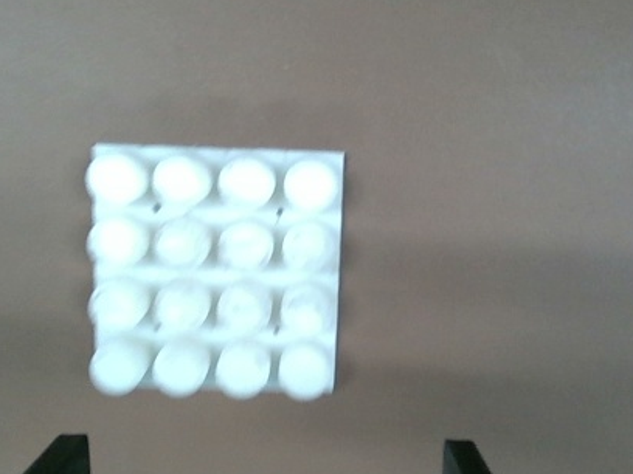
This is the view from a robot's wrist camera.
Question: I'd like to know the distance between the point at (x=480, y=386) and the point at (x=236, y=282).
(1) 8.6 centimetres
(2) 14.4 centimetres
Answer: 2

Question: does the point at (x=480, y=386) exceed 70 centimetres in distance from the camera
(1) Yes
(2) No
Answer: 2

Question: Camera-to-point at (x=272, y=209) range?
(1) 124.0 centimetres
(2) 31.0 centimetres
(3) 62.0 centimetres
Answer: 2

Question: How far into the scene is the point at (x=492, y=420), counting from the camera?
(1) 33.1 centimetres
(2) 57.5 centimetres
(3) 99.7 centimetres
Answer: 1

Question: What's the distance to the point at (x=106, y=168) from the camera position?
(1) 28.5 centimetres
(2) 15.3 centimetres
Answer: 1

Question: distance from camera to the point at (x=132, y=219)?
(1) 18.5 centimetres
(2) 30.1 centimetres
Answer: 2

